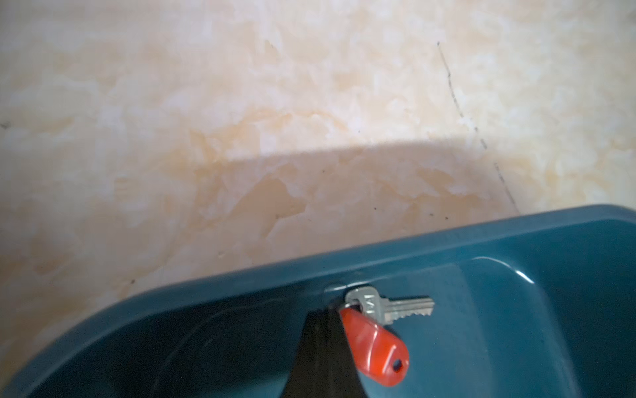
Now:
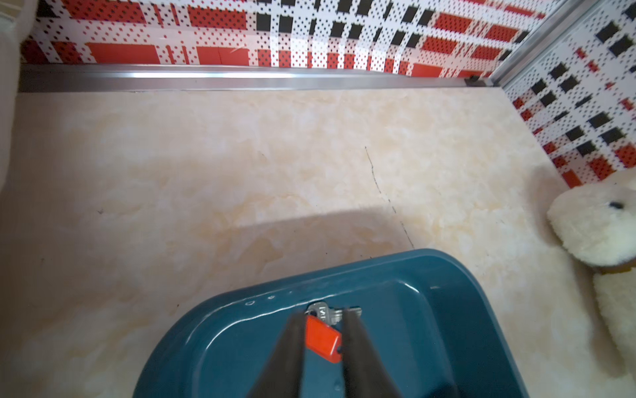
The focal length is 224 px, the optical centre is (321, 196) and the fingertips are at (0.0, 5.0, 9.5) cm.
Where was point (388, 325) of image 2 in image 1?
[475, 327]
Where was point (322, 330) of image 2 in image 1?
[369, 334]
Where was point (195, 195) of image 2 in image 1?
[162, 106]
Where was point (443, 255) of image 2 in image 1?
[628, 219]
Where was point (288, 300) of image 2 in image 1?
[311, 284]
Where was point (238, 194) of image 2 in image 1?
[232, 108]
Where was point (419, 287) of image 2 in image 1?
[529, 270]
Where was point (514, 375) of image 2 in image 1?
out of view
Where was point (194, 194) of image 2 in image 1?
[161, 104]
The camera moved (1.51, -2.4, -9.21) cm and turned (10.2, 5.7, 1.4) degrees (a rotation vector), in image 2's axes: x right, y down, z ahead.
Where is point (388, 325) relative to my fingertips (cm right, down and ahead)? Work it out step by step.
Match in image 1: (475, 327)
Lens distortion: small
With the camera's turn undone = (475, 327) rotated by (-10.2, -5.7, -1.4) degrees = (465, 372)
Disparity in x = 465 - 388 = 77 px
Pixels from centre = 465 - 321 = 144 px
Depth = (focal length * move right - pixels from centre * move ahead) / disparity = (224 * 1.51 - 144 * (-9.21)) / 77 = (338.24 - (-1326.24)) / 77 = 1664.48 / 77 = 21.6 cm
Right of the camera ≈ 6.5 cm
Down from the camera ≈ 11.6 cm
From the fingertips = (right, down, depth) - fingertips = (6.5, 11.6, 21.6) - (0.0, 5.0, 9.5) = (6.5, 6.6, 12.1) cm
Between the fingers? no
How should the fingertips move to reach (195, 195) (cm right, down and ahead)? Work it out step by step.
Match in image 1: (162, 106)
Lens distortion: small
With the camera's turn undone = (162, 106) rotated by (-10.2, -5.7, -1.4) degrees = (134, 149)
Disparity in x = 134 - 195 = -61 px
Pixels from centre = 134 - 321 = -187 px
Depth = (focal length * move right - pixels from centre * move ahead) / disparity = (224 * 1.51 - (-187) * (-9.21)) / (-61) = (338.24 - 1722.27) / (-61) = -1384.03 / (-61) = 22.7 cm
Right of the camera = (x - centre x) * depth / focal length = (195 - 321) * 22.7 / 224 = -12.8 cm
Down from the camera = (y - centre y) * depth / focal length = (195 - 196) * 22.7 / 224 = -0.1 cm
From the fingertips = (right, down, depth) - fingertips = (-12.8, -0.1, 22.7) - (0.0, 5.0, 9.5) = (-12.8, -5.1, 13.2) cm
Between the fingers? no
